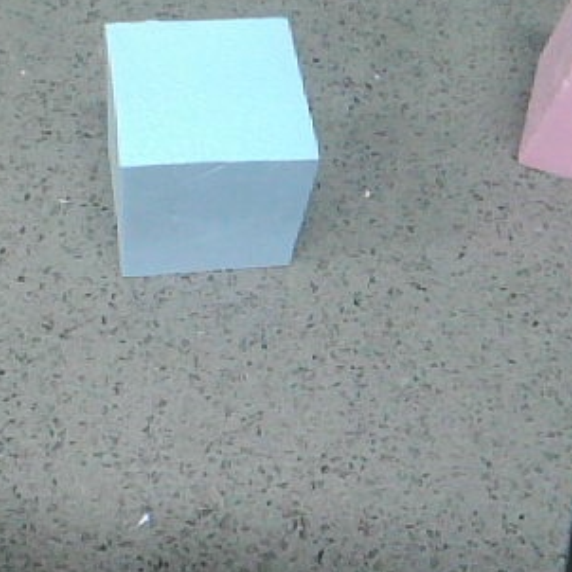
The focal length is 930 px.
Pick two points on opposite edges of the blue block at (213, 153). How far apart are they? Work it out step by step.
Real size ≈ 8.1 cm
Edge pixels: (207, 22), (220, 268)
Size in the image = √((220 − 207)² + (268 − 22)²) = 246 px
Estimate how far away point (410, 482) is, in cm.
29.2
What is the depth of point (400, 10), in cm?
40.1
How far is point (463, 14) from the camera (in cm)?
40.5
